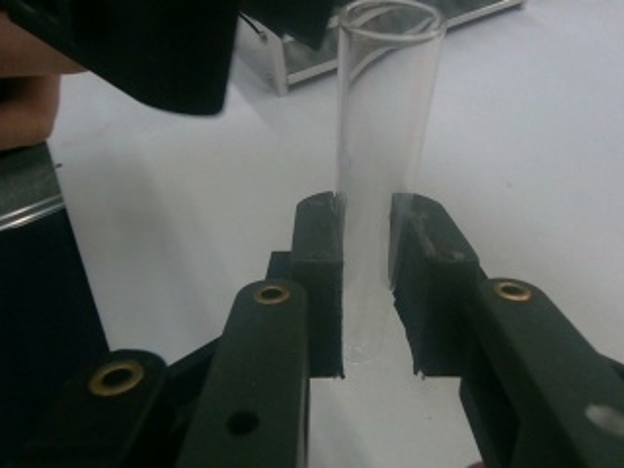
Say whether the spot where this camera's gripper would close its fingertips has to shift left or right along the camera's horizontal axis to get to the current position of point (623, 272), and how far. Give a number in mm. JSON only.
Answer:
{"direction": "right", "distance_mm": 128}

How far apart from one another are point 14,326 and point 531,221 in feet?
0.907

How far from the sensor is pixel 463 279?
7.5cm

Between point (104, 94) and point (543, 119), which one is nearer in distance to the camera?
point (543, 119)

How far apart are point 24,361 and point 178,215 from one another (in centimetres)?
10.4

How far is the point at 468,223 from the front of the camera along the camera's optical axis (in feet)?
0.692

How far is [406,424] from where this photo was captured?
0.503 feet

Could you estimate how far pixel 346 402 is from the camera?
16.0 cm

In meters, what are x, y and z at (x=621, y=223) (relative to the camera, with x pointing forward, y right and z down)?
(0.204, 0.156, -0.005)

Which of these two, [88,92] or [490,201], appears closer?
[490,201]

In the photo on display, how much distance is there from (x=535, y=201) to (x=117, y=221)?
22.2cm

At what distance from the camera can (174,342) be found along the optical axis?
0.183 metres

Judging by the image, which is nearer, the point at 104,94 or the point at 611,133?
the point at 611,133

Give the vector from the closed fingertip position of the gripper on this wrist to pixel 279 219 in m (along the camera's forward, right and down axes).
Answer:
(0.112, -0.031, -0.014)

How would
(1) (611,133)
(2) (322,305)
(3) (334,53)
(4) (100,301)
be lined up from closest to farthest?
(2) (322,305), (4) (100,301), (1) (611,133), (3) (334,53)

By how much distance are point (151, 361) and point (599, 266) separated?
0.201 metres

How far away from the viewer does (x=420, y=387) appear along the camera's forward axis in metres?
0.161

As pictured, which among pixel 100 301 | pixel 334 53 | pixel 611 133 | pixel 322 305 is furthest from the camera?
pixel 334 53

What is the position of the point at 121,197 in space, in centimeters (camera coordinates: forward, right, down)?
(24.4, -10.6, -2.0)

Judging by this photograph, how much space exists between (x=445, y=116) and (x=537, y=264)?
120mm

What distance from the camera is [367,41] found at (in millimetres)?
62

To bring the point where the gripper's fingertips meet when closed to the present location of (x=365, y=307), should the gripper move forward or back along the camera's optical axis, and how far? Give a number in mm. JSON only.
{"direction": "back", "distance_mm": 18}

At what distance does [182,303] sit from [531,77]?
0.906 feet

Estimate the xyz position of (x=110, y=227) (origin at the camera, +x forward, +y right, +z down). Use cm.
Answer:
(23.0, -10.6, -0.4)

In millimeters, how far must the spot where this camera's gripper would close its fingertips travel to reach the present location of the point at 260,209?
127

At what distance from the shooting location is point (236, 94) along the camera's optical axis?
0.301m

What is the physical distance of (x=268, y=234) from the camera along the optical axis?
0.714 ft
